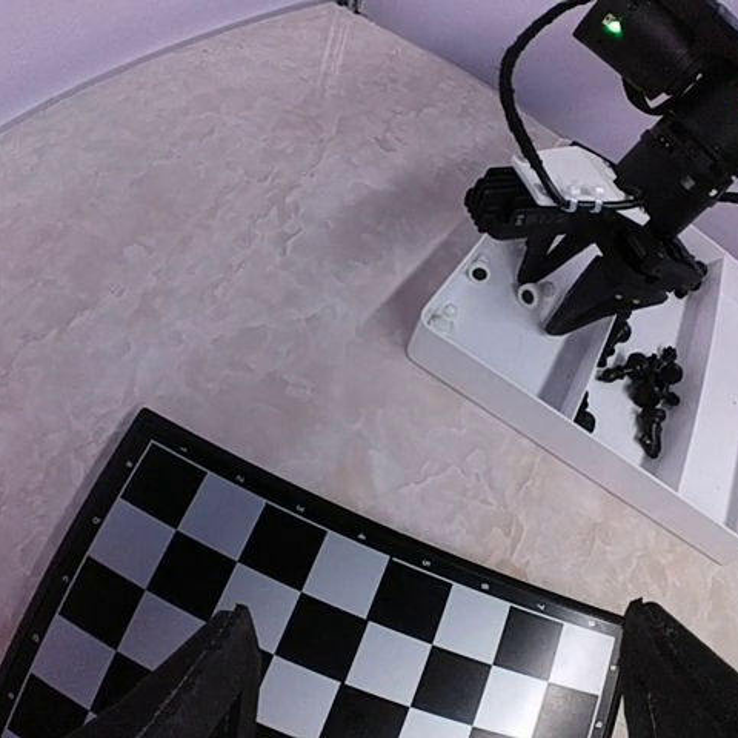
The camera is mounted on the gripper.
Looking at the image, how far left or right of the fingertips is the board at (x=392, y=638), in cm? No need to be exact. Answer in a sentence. The horizontal offset in the image from the tool tip to the board at (x=392, y=638) is 2 cm left.
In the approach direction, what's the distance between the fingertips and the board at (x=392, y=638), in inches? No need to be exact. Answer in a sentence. Projected onto the approach axis, the distance from the fingertips to the board at (x=392, y=638) comes to 3 in.
